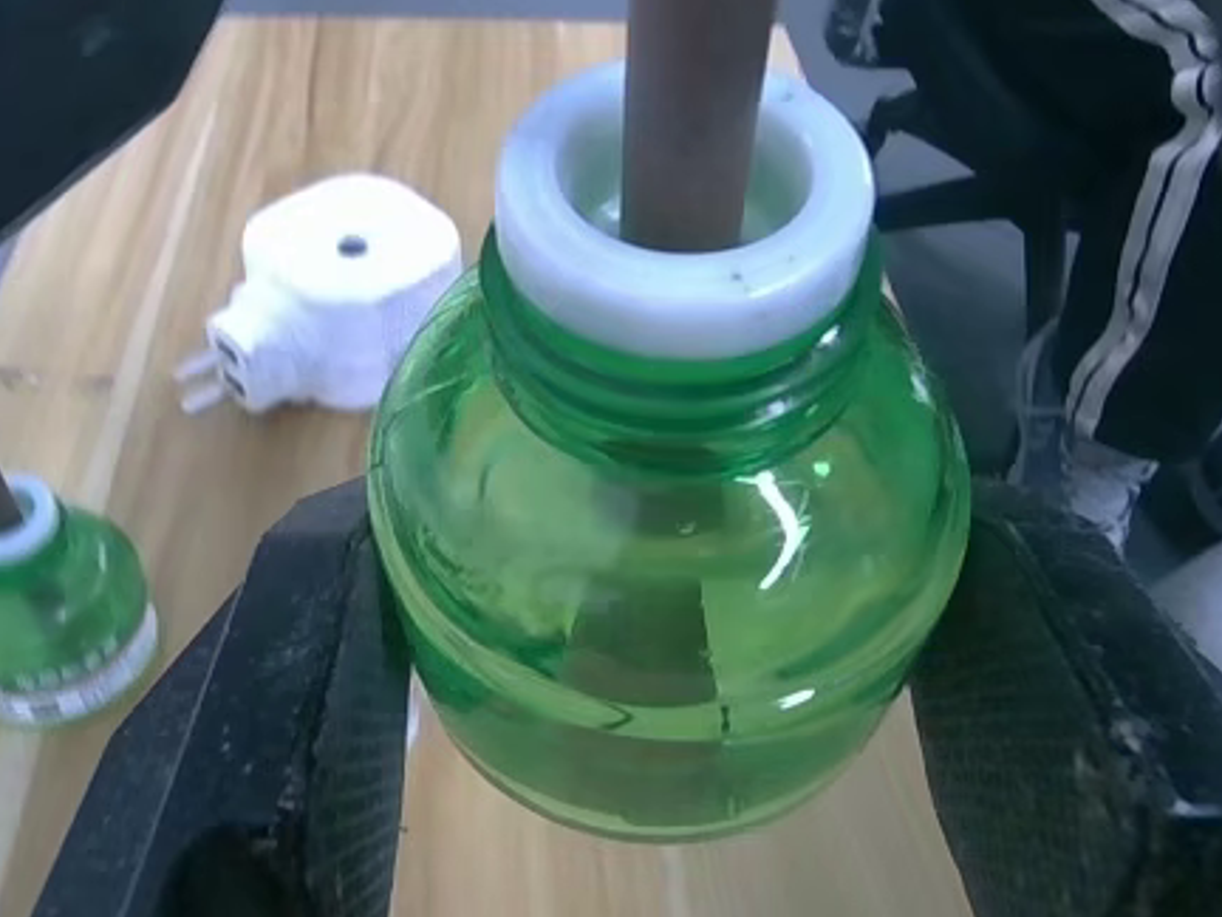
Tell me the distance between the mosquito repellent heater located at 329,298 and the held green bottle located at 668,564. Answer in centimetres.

Straight line: 23.6 centimetres.

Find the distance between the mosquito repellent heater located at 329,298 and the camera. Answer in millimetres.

Maybe 291 millimetres.

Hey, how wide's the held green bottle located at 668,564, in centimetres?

Roughly 3.9 centimetres.

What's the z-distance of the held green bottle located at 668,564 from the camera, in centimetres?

Depth: 6.8 centimetres.

